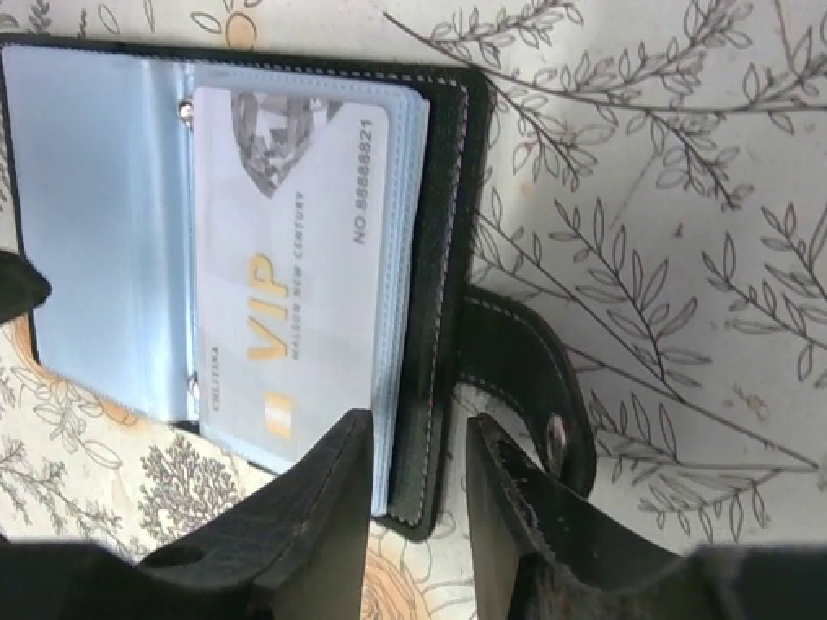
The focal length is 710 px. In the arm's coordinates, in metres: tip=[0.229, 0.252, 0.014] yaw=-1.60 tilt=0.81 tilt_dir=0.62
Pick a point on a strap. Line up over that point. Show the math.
Strap: pixel (513, 357)
Going straight down, the gripper lands at: (425, 423)
Error right in the image ≈ 0.019 m
Error up in the image ≈ 0.017 m
Image right, in the arm's axes = (cos(yaw), sin(yaw)) = (cos(-1.60), sin(-1.60)) = (-0.029, -1.000)
Image up, in the arm's axes = (-sin(yaw), cos(yaw)) = (1.000, -0.029)
Move = error right · image right + error up · image up = 0.019 · (-0.029, -1.000) + 0.017 · (1.000, -0.029) = (0.016, -0.019) m
New position = tip + move = (0.229, 0.252) + (0.016, -0.019) = (0.245, 0.233) m
Distance to move = √(0.016² + (-0.019)²) = 0.025 m
Lined up to begin with (within 0.02 m)? 0.025 ≥ 0.02, so no
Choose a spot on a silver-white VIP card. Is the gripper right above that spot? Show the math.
Silver-white VIP card: pixel (287, 147)
Going straight down, the gripper lands at: (425, 423)
Error right in the image ≈ -0.032 m
Error up in the image ≈ 0.058 m
Image right, in the arm's axes = (cos(yaw), sin(yaw)) = (cos(-1.60), sin(-1.60)) = (-0.029, -1.000)
Image up, in the arm's axes = (-sin(yaw), cos(yaw)) = (1.000, -0.029)
Move = error right · image right + error up · image up = -0.032 · (-0.029, -1.000) + 0.058 · (1.000, -0.029) = (0.059, 0.030) m
New position = tip + move = (0.229, 0.252) + (0.059, 0.030) = (0.288, 0.282) m
Distance to move = √(0.059² + 0.030²) = 0.066 m
Lined up (within 0.02 m)? 0.066 ≥ 0.02, so no
